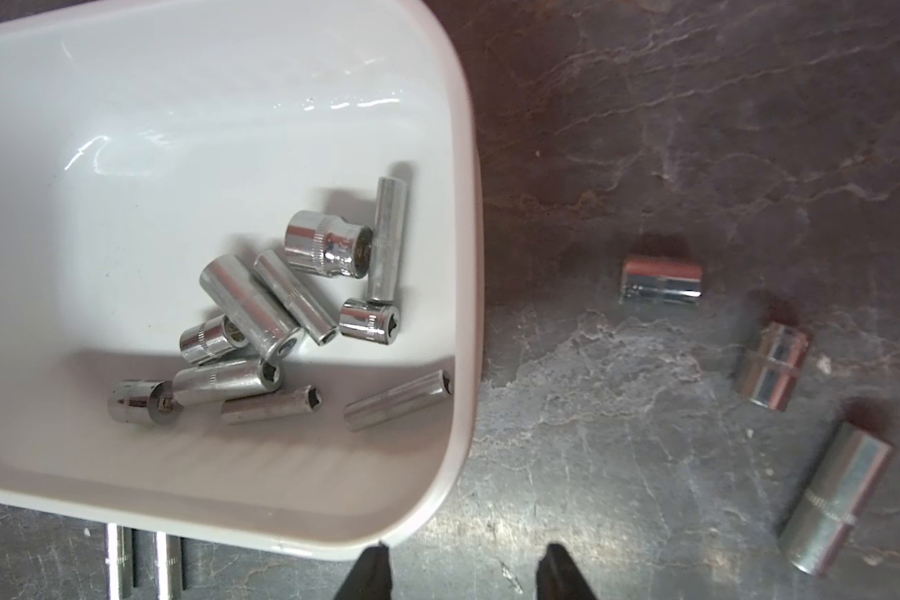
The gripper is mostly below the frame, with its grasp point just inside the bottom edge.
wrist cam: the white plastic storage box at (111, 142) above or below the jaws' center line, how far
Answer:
up by 2.1 in
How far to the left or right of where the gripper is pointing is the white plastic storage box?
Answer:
left by 6.8 in
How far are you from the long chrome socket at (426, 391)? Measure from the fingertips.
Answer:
about 3.8 in
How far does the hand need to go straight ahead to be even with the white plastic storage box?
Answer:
about 7.0 in
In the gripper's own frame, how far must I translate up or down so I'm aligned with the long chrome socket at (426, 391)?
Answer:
down by 1.0 in
